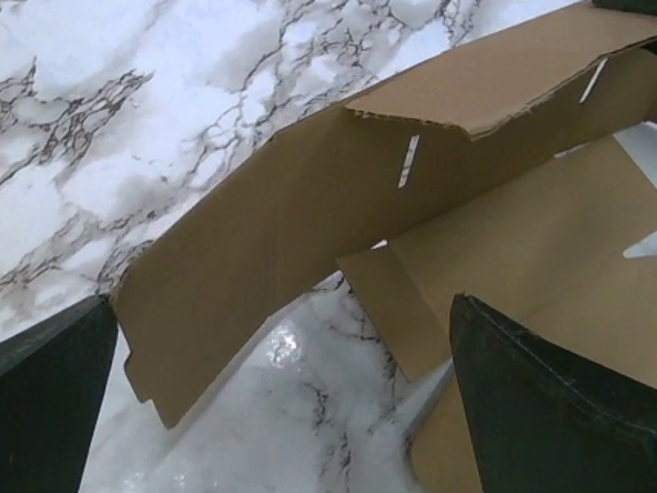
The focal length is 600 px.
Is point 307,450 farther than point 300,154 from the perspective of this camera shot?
Yes

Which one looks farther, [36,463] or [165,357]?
[165,357]

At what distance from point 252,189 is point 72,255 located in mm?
125

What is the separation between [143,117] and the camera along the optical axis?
28.7cm

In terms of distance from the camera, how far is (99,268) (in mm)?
256

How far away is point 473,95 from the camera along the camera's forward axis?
0.486ft

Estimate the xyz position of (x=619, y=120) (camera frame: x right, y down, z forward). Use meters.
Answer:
(0.150, -0.065, 0.313)

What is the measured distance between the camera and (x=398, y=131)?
0.208 m

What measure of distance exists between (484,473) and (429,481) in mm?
125

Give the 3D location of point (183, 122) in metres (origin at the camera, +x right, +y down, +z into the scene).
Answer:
(-0.071, -0.061, 0.289)

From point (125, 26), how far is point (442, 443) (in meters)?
0.254

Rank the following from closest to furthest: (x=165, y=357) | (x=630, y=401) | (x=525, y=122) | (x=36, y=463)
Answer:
(x=630, y=401)
(x=36, y=463)
(x=165, y=357)
(x=525, y=122)

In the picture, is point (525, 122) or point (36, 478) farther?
point (525, 122)

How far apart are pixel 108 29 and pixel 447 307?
0.722ft

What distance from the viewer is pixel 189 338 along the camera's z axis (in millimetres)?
194

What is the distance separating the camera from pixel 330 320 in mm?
263

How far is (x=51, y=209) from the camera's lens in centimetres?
26.3

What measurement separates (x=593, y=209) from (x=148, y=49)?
0.783 ft

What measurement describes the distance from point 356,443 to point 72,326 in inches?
6.01

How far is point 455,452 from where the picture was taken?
0.248m

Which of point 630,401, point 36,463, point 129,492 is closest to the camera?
point 630,401

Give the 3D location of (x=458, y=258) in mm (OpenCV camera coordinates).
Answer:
(60, 6, 280)

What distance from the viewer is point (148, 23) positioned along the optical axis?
30.9 centimetres
